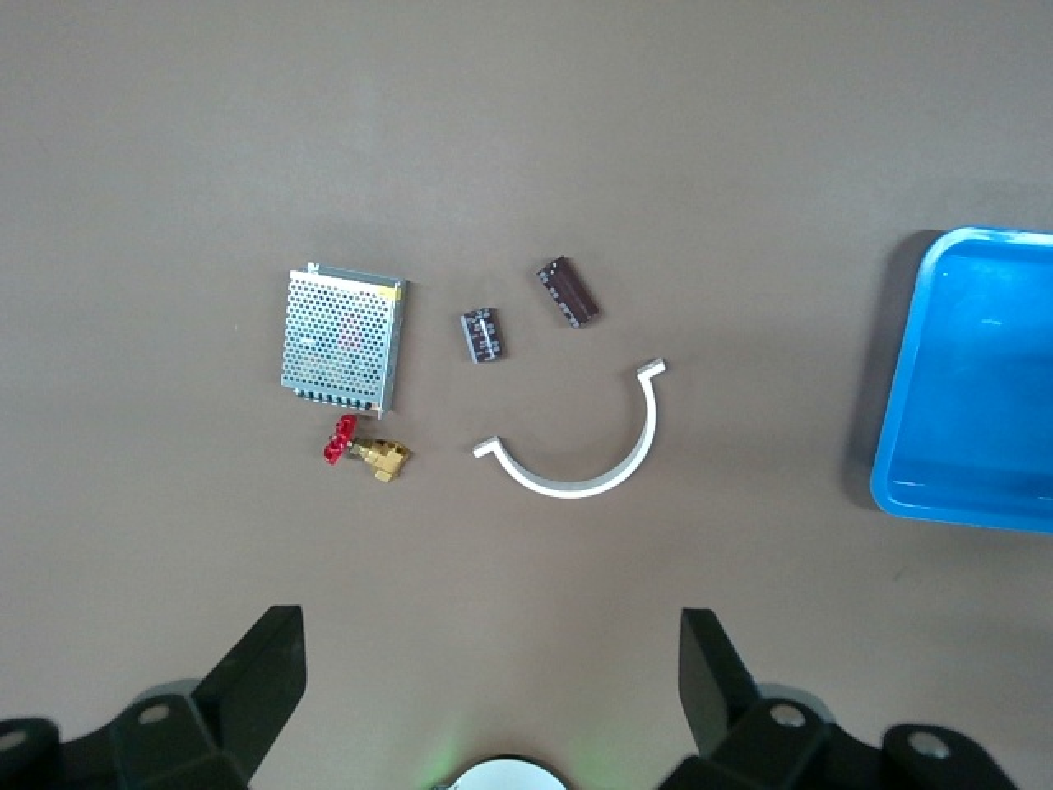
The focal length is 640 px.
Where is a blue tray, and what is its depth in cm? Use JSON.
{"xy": [966, 435], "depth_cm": 59.9}
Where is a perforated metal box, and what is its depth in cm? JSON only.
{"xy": [341, 313], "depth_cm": 58.1}
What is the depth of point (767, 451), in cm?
61.8
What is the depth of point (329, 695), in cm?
71.5
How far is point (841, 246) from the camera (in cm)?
57.1
